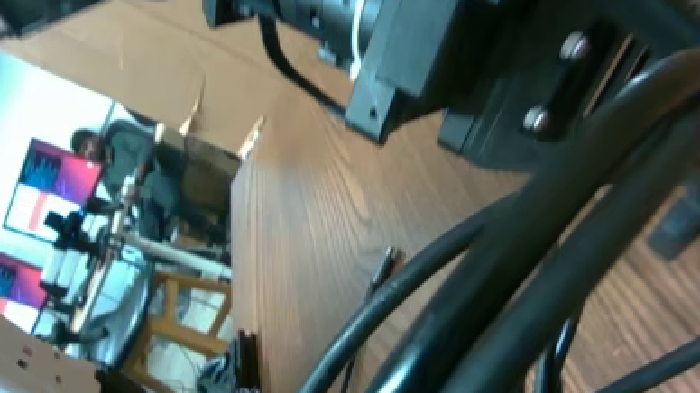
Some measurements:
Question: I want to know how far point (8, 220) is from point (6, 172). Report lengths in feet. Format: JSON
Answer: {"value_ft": 1.4}

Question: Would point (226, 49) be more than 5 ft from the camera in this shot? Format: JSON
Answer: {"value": false}

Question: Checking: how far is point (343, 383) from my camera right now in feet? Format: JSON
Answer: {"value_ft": 1.3}

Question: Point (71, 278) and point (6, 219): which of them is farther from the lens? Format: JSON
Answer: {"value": "point (6, 219)"}

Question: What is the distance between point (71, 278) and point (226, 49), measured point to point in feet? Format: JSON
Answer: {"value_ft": 7.8}

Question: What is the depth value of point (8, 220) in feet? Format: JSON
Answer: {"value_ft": 10.7}

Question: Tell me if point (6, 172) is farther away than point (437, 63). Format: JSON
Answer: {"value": true}

